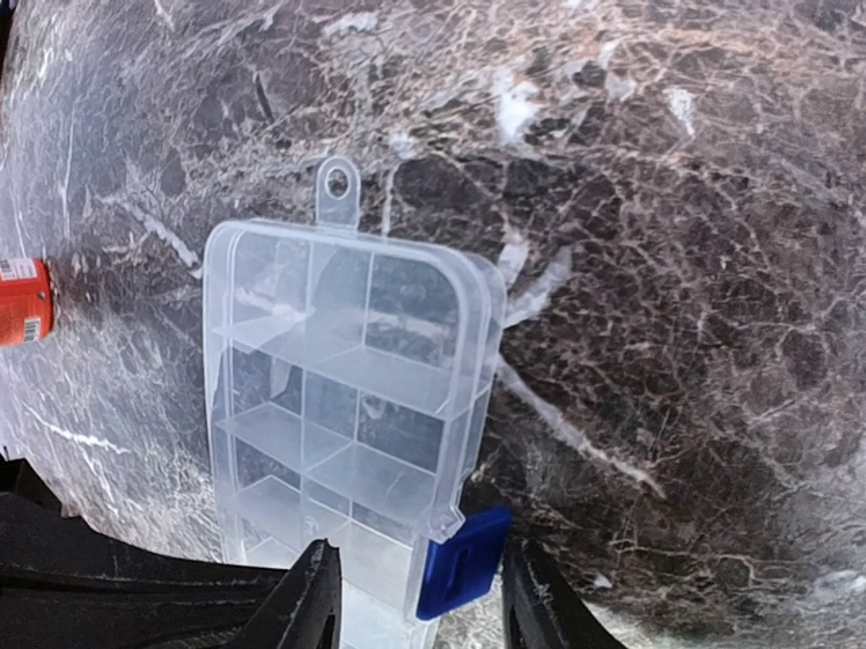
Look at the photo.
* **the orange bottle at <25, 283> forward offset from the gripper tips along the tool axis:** 13.2 centimeters
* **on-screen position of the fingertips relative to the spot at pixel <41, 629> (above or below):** Above
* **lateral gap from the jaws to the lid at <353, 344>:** Left by 1.6 centimeters
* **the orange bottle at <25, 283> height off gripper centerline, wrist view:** Up by 2.2 centimeters
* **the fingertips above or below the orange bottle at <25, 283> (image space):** Below
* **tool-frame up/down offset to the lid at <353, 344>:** Up by 3.7 centimeters
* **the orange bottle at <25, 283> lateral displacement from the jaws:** Left by 23.5 centimeters
